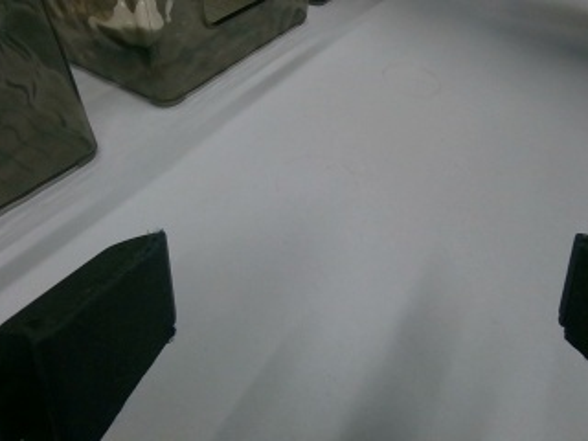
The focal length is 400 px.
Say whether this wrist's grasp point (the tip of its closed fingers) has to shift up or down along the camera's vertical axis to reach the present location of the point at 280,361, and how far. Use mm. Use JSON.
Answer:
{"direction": "down", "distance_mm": 41}

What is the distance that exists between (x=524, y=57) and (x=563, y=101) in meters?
0.06

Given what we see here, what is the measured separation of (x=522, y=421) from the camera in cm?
12.8

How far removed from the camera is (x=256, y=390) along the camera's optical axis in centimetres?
13.1

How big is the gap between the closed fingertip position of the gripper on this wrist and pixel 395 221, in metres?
0.07

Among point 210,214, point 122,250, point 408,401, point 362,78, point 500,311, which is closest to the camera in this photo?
point 122,250

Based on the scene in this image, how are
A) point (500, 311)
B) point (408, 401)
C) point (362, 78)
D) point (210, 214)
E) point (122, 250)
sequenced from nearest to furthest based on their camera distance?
point (122, 250) → point (408, 401) → point (500, 311) → point (210, 214) → point (362, 78)

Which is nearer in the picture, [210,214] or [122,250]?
[122,250]

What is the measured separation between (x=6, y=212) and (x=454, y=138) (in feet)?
0.72

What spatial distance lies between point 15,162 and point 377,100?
18.5 centimetres

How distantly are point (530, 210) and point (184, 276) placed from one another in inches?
6.55

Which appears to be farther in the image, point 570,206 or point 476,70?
point 476,70

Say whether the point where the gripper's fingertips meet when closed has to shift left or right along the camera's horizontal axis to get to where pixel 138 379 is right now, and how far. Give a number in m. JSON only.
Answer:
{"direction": "left", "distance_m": 0.049}

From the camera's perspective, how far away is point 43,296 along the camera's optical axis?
0.07 m

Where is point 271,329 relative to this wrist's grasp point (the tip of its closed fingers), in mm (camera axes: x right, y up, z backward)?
(-28, -32, -32)

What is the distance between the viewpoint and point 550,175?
209mm

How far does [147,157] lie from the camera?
0.644ft

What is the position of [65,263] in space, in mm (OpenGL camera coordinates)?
(-85, -16, -157)

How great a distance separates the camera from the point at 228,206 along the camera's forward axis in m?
0.18

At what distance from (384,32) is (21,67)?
24.4 cm

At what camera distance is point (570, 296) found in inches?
3.04

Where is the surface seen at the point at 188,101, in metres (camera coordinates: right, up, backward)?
(-0.058, 0.065, -0.226)

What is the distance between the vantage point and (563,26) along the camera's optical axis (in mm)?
341

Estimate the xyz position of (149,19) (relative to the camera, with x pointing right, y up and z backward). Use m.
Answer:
(-0.065, 0.092, -0.187)

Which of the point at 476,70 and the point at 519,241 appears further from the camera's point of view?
the point at 476,70

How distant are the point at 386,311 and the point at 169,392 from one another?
8.0cm

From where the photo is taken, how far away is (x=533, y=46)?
1.016 feet
